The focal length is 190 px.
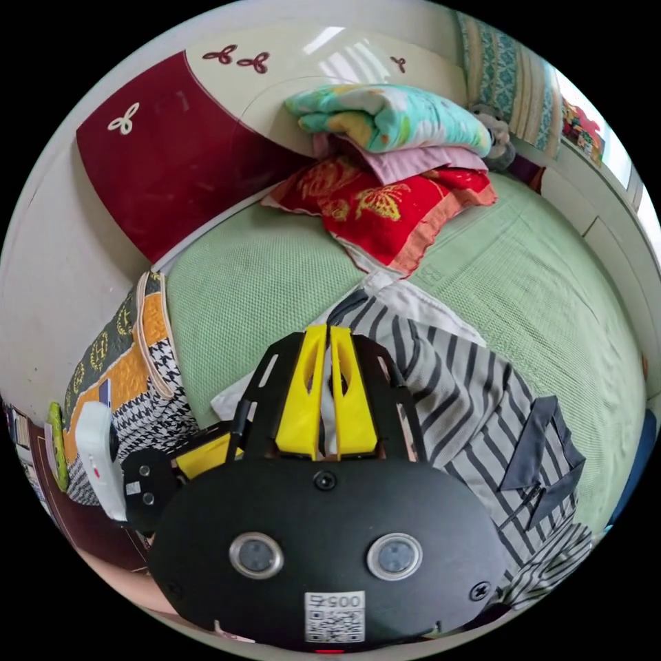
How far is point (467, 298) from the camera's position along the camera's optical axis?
29.5 cm

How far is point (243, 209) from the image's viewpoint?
42.7 cm

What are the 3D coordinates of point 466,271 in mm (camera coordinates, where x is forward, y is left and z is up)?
(320, -272, 132)

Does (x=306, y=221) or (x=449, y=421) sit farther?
(x=306, y=221)

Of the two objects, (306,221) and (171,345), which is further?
(306,221)

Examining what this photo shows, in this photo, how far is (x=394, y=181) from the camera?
295 mm

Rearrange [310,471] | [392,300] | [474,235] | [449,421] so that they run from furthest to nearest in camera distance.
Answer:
[474,235] → [392,300] → [449,421] → [310,471]

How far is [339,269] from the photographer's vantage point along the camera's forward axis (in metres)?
0.344

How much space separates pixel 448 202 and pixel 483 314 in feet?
0.878

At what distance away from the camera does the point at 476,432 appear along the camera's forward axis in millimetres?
193

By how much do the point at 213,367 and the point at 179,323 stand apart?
15.1cm

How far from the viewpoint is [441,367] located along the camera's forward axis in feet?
0.710

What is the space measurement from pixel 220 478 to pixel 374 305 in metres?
0.267

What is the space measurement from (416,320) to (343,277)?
150 millimetres

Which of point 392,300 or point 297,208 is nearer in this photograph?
point 392,300

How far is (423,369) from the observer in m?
0.211

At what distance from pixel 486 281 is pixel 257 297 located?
0.452m

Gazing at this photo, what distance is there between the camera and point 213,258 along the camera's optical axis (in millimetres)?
390

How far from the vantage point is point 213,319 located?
325 millimetres

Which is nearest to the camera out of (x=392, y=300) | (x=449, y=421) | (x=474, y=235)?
(x=449, y=421)

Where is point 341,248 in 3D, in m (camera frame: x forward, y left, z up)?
(0.367, -0.021, 0.180)

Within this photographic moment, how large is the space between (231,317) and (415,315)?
316 millimetres

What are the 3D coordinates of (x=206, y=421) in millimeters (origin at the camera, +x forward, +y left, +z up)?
(270, 215, -144)
